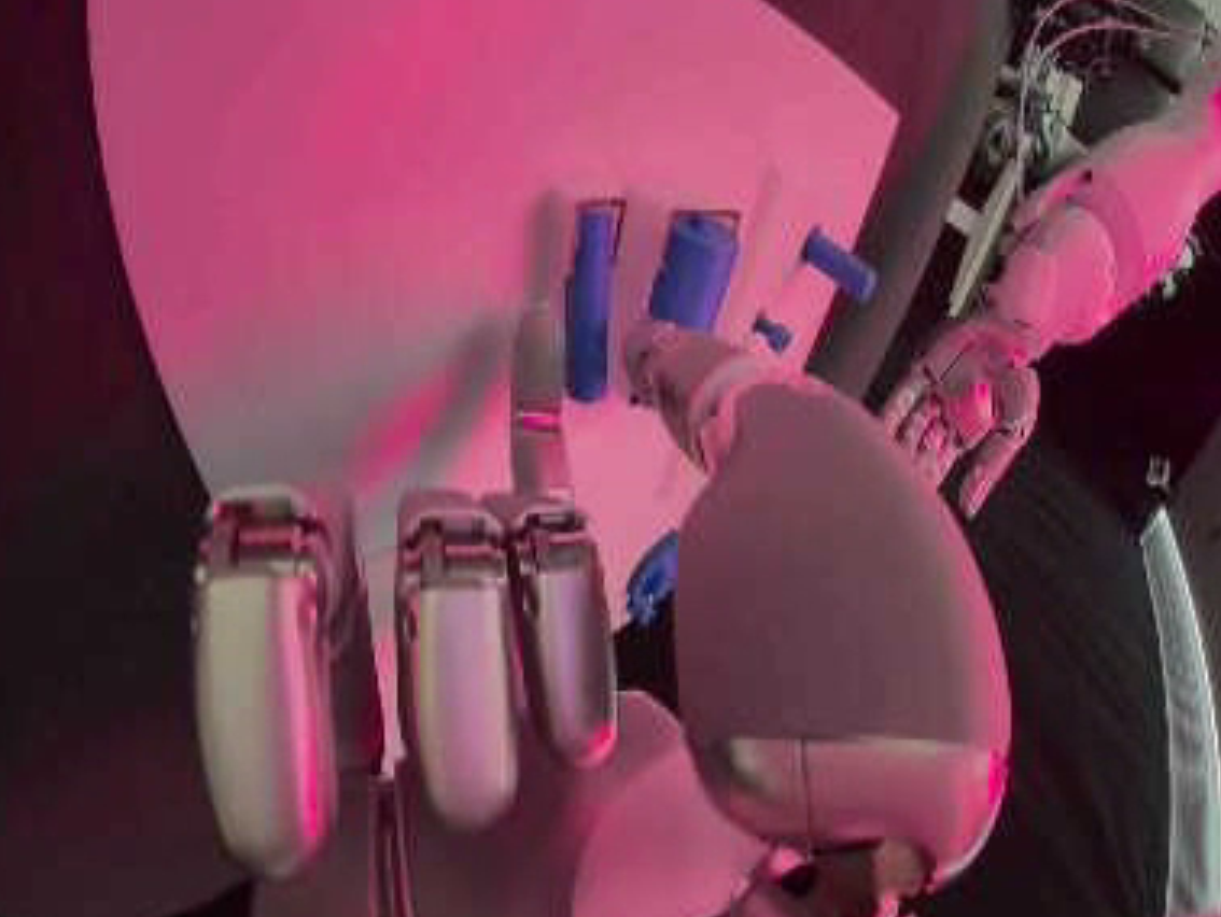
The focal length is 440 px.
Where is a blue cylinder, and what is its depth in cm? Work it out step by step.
Pixel: (699, 253)
Edge pixels: (662, 261), (728, 280)
Size in pixels = sqrt((728 - 662)**2 + (280 - 261)**2) = 69 px
Actual size ~ 2.4 cm
Depth = focal length * actual size / size in pixels = 440 * 2.4 / 69 = 15.3 cm
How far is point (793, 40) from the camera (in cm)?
15.3
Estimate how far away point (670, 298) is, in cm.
15.1
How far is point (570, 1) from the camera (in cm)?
9.4
